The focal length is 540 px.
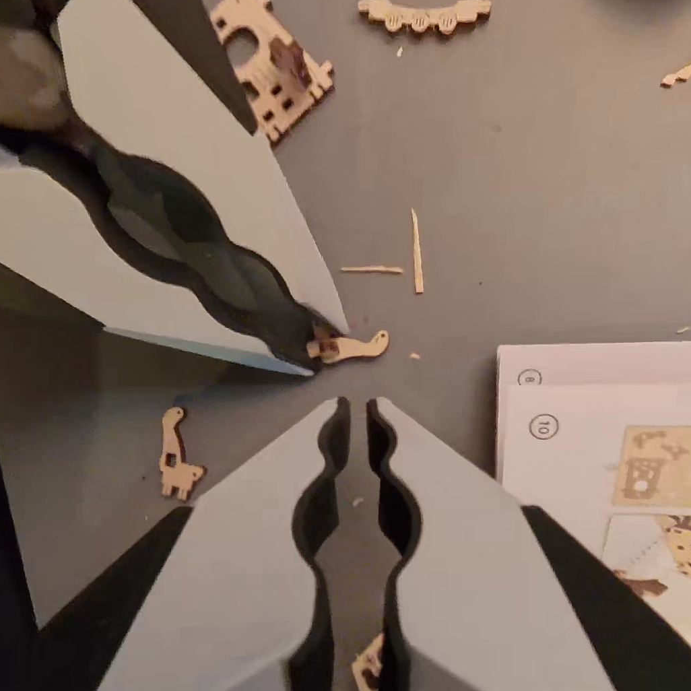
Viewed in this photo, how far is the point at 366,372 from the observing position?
184 millimetres

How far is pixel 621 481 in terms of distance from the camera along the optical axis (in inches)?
4.87

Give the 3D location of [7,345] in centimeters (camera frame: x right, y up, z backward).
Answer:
(-12.9, -0.3, -21.6)

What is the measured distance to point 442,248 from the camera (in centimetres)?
18.6

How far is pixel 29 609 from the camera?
19.9cm

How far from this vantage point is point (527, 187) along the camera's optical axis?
0.599 feet

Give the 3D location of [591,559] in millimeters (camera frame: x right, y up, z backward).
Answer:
(38, -33, -78)

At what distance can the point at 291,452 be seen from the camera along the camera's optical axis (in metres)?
0.107

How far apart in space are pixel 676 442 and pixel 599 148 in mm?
101

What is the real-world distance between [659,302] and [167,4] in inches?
5.83

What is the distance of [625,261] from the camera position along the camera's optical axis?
0.172m

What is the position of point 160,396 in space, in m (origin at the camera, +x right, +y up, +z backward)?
(-0.067, -0.021, -0.199)

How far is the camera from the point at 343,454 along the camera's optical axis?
0.121 m

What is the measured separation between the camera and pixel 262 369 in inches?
7.05
